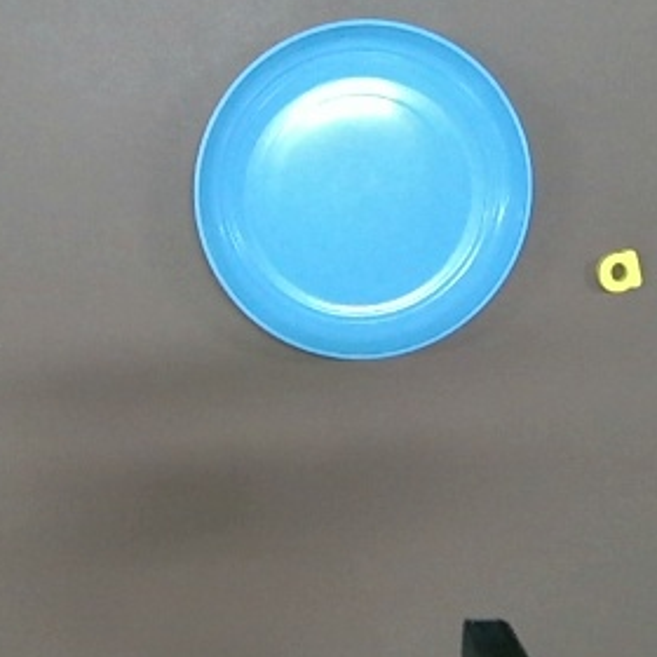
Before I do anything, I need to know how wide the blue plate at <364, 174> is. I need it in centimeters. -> 19.7 centimeters.
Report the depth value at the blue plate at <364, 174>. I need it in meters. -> 0.546 meters.
